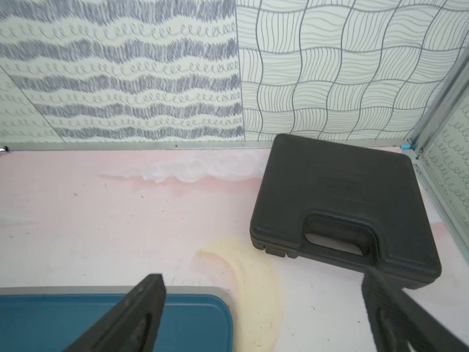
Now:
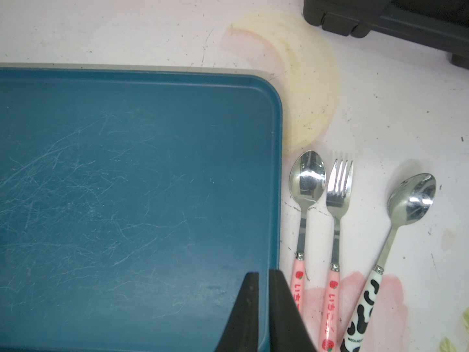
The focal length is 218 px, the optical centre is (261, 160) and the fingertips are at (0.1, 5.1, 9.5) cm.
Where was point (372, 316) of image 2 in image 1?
out of view
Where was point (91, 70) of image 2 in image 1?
[77, 294]
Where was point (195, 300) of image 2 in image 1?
out of view
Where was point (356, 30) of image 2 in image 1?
[289, 254]
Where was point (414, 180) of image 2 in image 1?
out of view
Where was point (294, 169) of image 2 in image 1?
out of view
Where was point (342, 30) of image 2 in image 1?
[279, 254]
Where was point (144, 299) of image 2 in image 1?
out of view
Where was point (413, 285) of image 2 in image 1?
out of view
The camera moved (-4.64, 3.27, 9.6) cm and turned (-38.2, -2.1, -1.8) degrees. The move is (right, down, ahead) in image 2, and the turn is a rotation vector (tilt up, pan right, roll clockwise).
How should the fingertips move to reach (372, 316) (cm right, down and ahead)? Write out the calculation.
Same point in image 1: out of view, so can't triangulate
Depth by eye ≈ 21.5 cm
Right of the camera ≈ 11.0 cm
Down from the camera ≈ 14.4 cm
From the fingertips = (right, down, depth) - fingertips = (11.0, 14.4, 21.5) - (0.1, 5.1, 9.5) = (10.9, 9.3, 12.0) cm
If I closed now, would that point be between the fingertips? no
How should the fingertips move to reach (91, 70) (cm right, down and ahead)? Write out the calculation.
Same point in image 1: (77, 294)
Lens distortion: small, but non-square pixels can throw off triangulation
Depth by eye ≈ 22.9 cm
Right of the camera ≈ -17.9 cm
Down from the camera ≈ -8.8 cm
From the fingertips = (right, down, depth) - fingertips = (-17.9, -8.8, 22.9) - (0.1, 5.1, 9.5) = (-18.0, -13.9, 13.4) cm
If I closed now, would that point be between the fingertips? no
